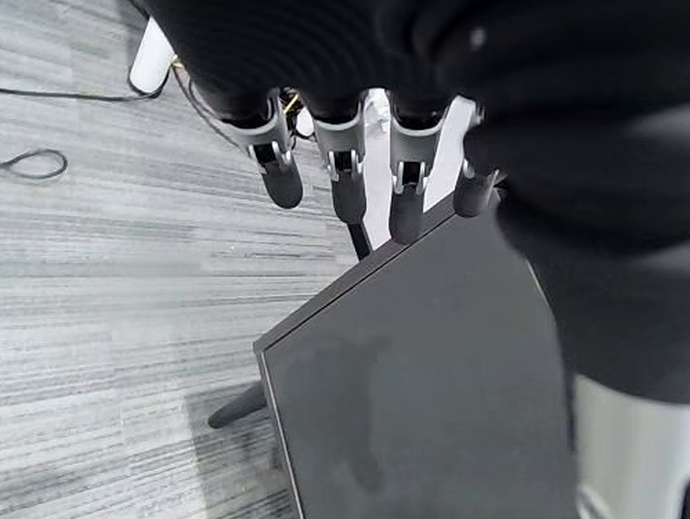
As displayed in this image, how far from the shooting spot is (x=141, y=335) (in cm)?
63.5

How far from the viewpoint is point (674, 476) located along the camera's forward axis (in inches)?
3.19

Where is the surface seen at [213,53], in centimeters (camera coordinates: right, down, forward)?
(-2.2, -3.5, 7.8)

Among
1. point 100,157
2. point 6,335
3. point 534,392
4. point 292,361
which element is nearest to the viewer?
point 534,392

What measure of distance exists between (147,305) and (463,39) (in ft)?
2.251

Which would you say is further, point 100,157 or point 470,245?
point 100,157

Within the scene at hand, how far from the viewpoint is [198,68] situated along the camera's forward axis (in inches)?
3.36

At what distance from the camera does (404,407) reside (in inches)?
13.09

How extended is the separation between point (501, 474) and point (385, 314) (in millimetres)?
144

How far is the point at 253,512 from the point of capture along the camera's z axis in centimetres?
60.6

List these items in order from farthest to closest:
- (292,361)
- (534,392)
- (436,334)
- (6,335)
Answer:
(6,335) > (292,361) > (436,334) > (534,392)

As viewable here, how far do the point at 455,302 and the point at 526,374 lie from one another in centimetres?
6.8

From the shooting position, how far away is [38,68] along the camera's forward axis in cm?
74.4

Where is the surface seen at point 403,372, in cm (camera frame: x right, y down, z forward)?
(4.7, 9.1, 33.5)

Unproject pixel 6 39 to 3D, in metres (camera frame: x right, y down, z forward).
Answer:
(-0.526, -0.343, 0.735)

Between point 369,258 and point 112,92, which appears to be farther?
point 112,92

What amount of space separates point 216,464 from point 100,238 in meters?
0.368

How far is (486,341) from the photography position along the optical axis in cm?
28.3

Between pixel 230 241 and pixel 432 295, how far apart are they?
0.555 metres

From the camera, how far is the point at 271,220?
87.5cm

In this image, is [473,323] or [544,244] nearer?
[544,244]

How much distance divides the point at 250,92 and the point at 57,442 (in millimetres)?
587

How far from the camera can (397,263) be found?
1.126 ft
